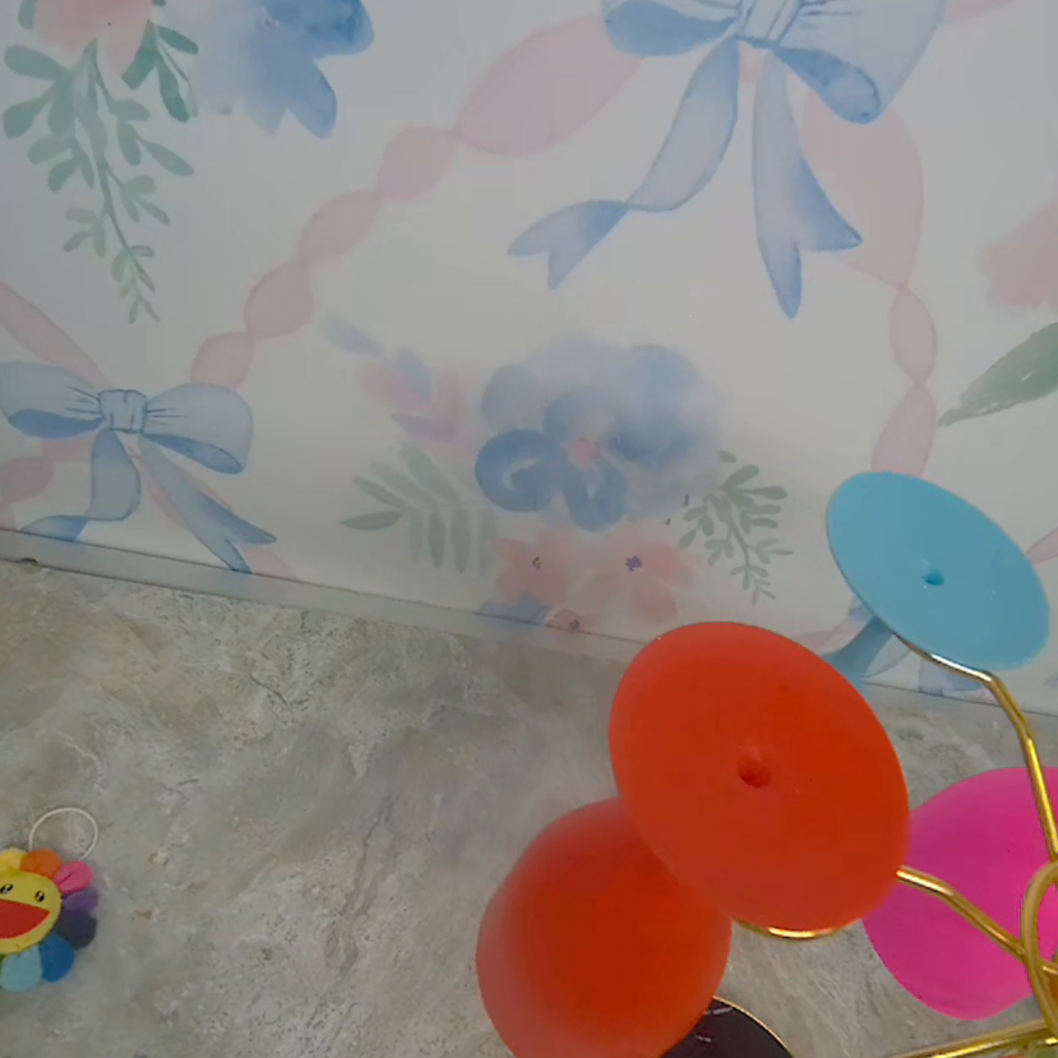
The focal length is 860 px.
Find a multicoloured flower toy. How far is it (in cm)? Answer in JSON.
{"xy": [14, 915], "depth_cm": 40.4}
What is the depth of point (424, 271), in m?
0.44
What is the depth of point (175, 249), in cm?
43.0
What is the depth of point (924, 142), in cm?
40.2
